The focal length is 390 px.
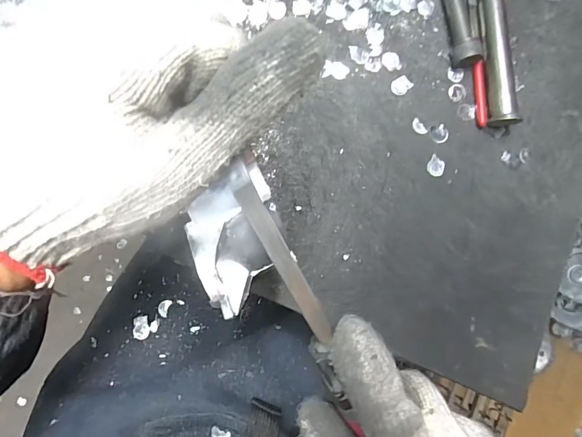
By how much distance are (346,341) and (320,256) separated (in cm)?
13.5

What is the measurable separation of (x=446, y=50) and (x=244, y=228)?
271mm

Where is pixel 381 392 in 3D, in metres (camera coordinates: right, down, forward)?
(0.040, 0.077, 0.181)

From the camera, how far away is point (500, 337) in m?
0.33

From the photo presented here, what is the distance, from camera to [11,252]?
0.491 ft

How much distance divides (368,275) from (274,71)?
0.22 metres

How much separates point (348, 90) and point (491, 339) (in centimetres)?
23.4

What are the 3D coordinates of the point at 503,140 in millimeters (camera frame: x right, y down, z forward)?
(184, -68, 344)

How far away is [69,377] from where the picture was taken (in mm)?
344

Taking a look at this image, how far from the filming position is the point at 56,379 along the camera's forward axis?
34.4 cm

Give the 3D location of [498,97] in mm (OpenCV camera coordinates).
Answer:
(172, -101, 326)

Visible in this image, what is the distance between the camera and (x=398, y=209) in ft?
1.07

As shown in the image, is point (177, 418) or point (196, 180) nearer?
point (196, 180)

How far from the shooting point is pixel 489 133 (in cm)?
34.2

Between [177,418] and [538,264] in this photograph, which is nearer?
[177,418]

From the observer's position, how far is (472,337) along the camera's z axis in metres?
0.33

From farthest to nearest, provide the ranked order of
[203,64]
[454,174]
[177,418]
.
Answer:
1. [454,174]
2. [177,418]
3. [203,64]

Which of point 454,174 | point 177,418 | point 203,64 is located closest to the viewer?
point 203,64

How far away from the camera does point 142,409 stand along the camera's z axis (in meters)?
0.30

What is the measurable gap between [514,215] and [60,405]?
40.8 cm

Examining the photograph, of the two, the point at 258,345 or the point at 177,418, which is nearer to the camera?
the point at 177,418

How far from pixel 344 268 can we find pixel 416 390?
10.9cm

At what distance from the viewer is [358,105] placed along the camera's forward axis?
325 millimetres
